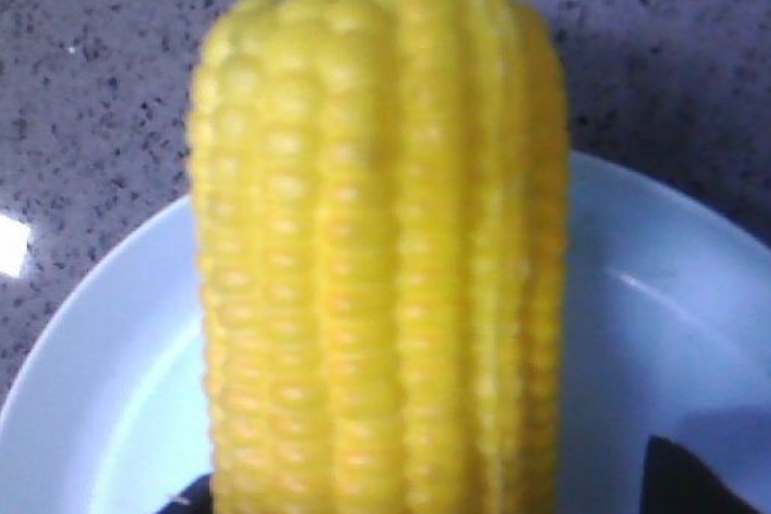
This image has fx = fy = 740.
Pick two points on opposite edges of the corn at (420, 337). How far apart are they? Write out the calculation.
Actual size: about 4.7 cm
Opposite edges: (207, 337), (559, 337)
Apparent size = 559 - 207 = 352 px
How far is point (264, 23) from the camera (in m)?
0.085
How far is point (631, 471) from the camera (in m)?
0.136
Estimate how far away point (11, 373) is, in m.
0.173
